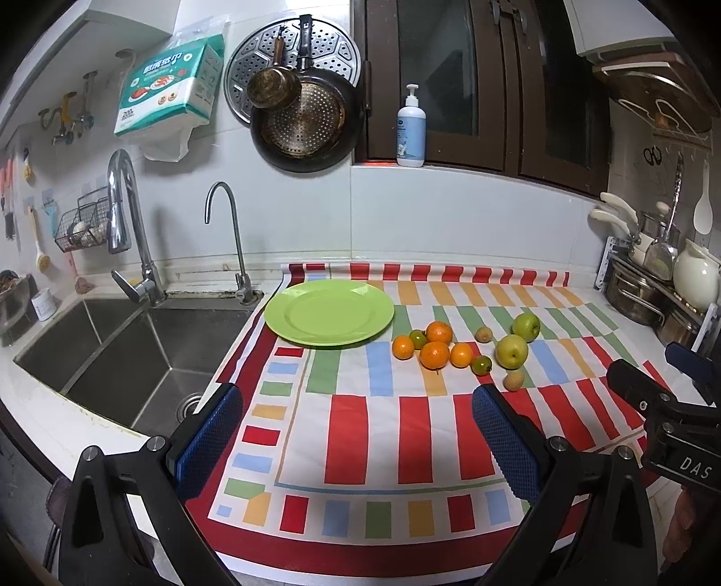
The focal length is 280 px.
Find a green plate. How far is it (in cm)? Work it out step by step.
Position in the image: (324, 312)
Opposite edges: (264, 312), (393, 312)
Size in the image = 393 - 264 = 129 px
Physical size ≈ 21.7 cm
Depth = focal length · physical size / size in the image = 280 · 21.7 / 129 = 47.1 cm
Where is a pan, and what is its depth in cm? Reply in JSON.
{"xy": [311, 135], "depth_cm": 44.2}
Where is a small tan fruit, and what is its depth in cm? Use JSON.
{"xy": [514, 379], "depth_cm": 30.6}
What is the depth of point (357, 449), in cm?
25.6
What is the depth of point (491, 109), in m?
0.47
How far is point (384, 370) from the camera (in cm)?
35.9
